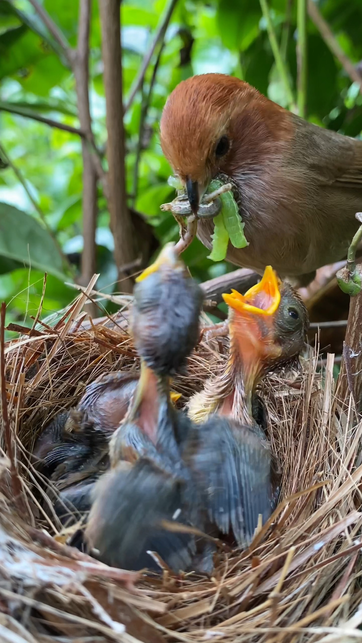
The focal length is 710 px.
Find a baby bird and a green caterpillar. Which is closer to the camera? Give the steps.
Baby bird: at (152, 432), depth ~ 13.4 cm
Green caterpillar: at (226, 225), depth ~ 17.5 cm
Depths: 13.4 < 17.5
Closer to the camera: baby bird
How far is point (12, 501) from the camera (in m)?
0.129
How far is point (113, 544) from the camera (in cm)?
12.5
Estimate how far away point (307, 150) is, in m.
0.191
